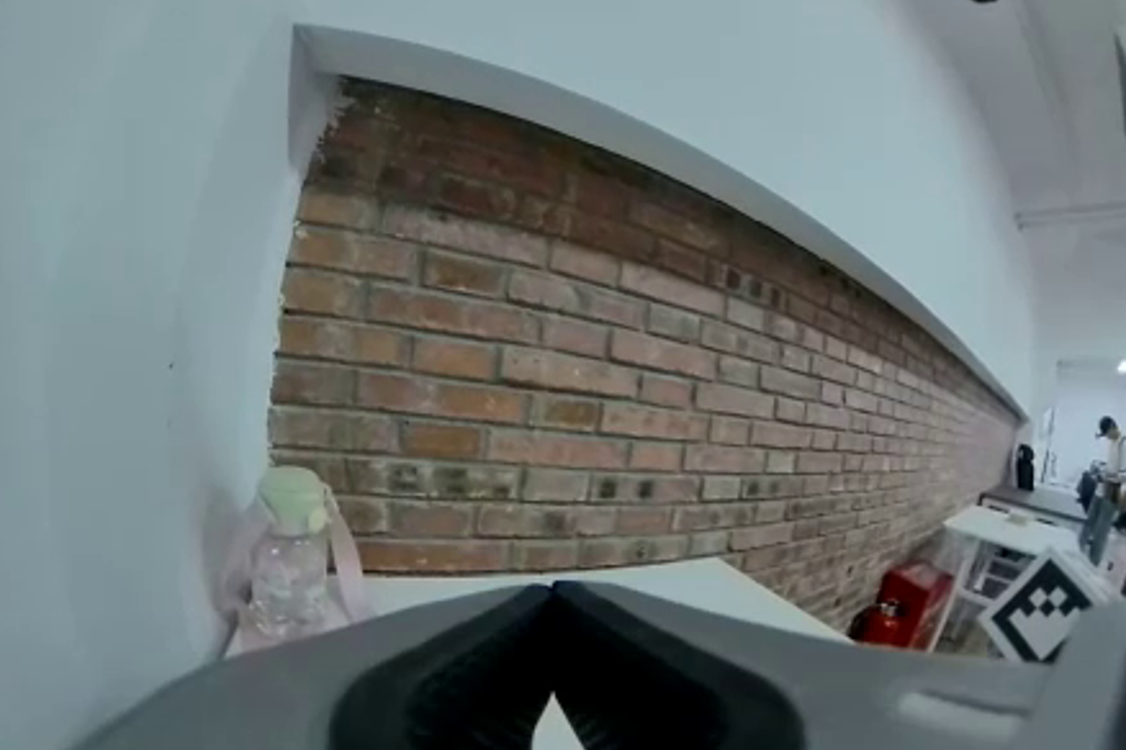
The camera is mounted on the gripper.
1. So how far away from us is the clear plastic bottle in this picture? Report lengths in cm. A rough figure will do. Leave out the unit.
33
